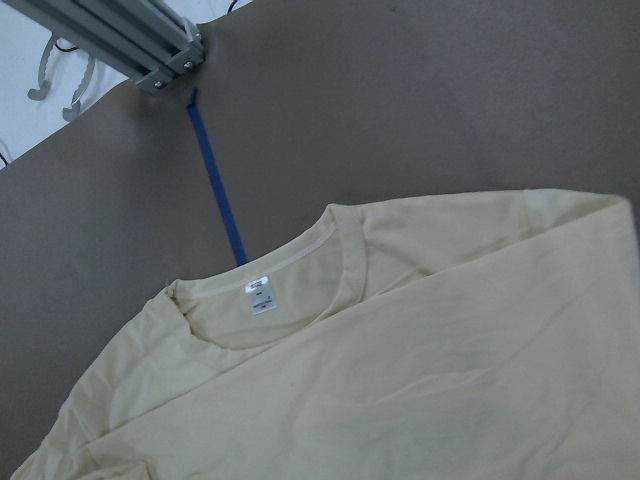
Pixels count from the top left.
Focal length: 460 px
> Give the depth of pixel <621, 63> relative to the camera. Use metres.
0.293 metres
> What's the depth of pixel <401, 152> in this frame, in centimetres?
33.9 centimetres
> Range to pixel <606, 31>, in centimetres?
29.9 centimetres
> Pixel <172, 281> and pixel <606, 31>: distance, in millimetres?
371 millimetres
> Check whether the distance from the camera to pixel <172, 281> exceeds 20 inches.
No
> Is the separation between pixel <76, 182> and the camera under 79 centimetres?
Yes
